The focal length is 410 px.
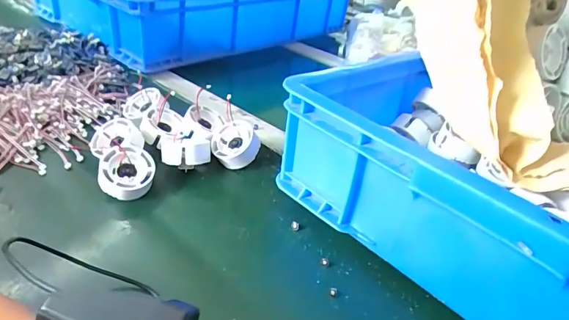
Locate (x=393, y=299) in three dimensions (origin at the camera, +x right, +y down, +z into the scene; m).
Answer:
(0.095, 0.121, 0.354)

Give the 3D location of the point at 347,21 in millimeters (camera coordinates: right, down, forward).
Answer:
(169, -372, 1095)

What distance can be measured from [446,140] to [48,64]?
576 mm

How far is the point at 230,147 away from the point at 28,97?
27.2 centimetres

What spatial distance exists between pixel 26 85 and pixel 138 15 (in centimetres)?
18.5

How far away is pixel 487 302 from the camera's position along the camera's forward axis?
0.308 m

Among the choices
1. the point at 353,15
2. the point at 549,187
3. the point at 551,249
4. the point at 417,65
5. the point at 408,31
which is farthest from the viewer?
the point at 353,15

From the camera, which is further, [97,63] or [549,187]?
[97,63]

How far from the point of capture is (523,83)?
0.334 m

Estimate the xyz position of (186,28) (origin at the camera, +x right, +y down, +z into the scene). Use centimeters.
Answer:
(-16.6, -22.3, 68.9)

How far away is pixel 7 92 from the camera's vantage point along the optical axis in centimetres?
53.4

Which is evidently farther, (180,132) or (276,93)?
(276,93)

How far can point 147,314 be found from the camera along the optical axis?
186 mm

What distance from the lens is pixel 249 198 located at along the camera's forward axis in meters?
0.456

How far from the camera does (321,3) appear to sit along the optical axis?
876mm

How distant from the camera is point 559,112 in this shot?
408mm

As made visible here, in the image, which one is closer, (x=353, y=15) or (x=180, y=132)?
(x=180, y=132)

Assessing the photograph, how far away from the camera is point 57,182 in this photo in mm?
447

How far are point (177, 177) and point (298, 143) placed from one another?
166mm

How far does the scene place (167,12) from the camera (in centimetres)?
65.5

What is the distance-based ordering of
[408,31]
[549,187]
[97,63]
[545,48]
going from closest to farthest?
[549,187]
[545,48]
[97,63]
[408,31]

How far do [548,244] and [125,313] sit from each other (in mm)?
235

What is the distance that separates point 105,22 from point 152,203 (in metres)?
0.401
